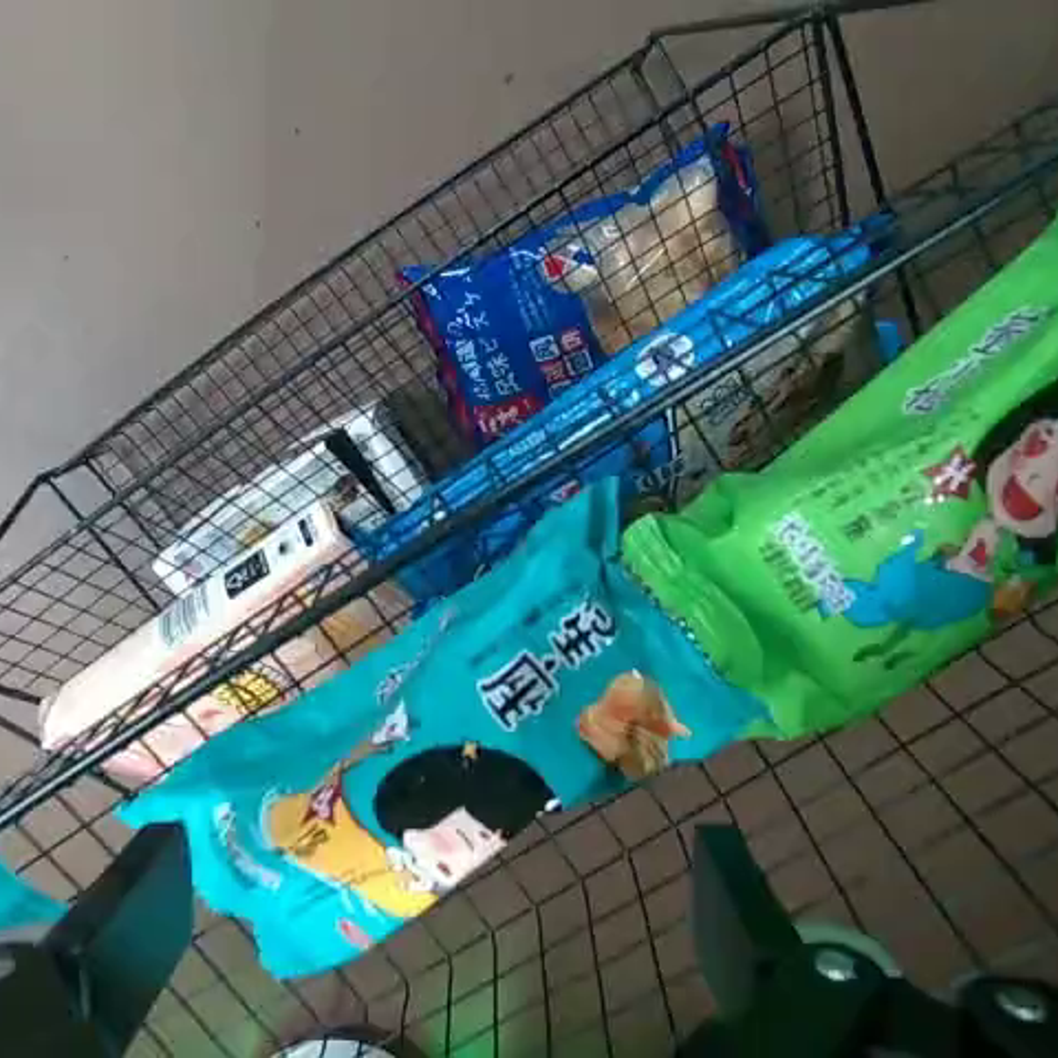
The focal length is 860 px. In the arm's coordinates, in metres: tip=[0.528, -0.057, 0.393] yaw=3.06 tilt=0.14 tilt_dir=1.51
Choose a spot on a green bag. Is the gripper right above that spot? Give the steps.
Green bag: pixel (1028, 435)
Spot straight below the gripper: (447, 831)
Offset right in the image ≈ 0.092 m
Offset up in the image ≈ 0.072 m
Image right, in the arm's axes = (cos(yaw), sin(yaw)) = (cos(3.06), sin(3.06)) = (-0.997, 0.082)
Image up, in the arm's axes = (-sin(yaw), cos(yaw)) = (-0.082, -0.997)
Move = offset right × image right + offset up × image up = 0.092 × (-0.997, 0.082) + 0.072 × (-0.082, -0.997) = (-0.098, -0.064) m
New position = tip + move = (0.528, -0.057) + (-0.098, -0.064) = (0.430, -0.121) m
Length of the move = √((-0.098)² + (-0.064)²) = 0.117 m
Lined up (within 0.02 m)? 0.117 ≥ 0.02, so no
